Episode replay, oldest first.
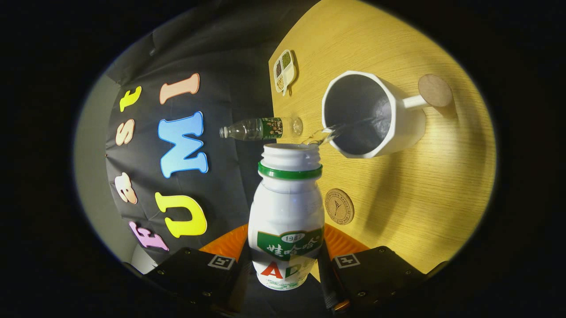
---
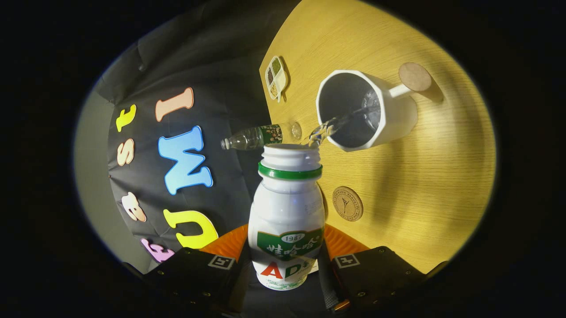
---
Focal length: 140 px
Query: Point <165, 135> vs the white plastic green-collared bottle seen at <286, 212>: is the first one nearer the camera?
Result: no
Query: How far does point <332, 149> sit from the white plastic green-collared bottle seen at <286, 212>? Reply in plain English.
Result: The 3D distance between the white plastic green-collared bottle seen at <286, 212> and point <332, 149> comes to 25.5 centimetres.
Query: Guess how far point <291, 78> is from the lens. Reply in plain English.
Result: Looking through the camera, point <291, 78> is about 36.1 centimetres away.
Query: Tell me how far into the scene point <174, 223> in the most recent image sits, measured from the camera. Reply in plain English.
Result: Point <174, 223> in the most recent image has a depth from the camera of 53.1 centimetres.
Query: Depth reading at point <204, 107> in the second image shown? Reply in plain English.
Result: The z-distance from the camera to point <204, 107> in the second image shown is 58.2 centimetres.
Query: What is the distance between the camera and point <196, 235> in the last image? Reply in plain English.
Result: Relative to the camera, point <196, 235> in the last image sits at a depth of 56.2 centimetres.
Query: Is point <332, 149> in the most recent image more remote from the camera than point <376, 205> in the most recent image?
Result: yes
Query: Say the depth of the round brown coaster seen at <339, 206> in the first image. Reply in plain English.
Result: From the lens, the round brown coaster seen at <339, 206> in the first image is about 30.2 centimetres away.
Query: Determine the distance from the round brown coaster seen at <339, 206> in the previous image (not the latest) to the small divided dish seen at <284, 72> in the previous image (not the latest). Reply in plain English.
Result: distance from the round brown coaster seen at <339, 206> in the previous image (not the latest) to the small divided dish seen at <284, 72> in the previous image (not the latest) is roughly 49.8 centimetres
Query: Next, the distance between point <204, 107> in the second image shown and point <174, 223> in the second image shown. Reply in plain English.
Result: As the crow flies, point <204, 107> in the second image shown to point <174, 223> in the second image shown is 71.0 centimetres.
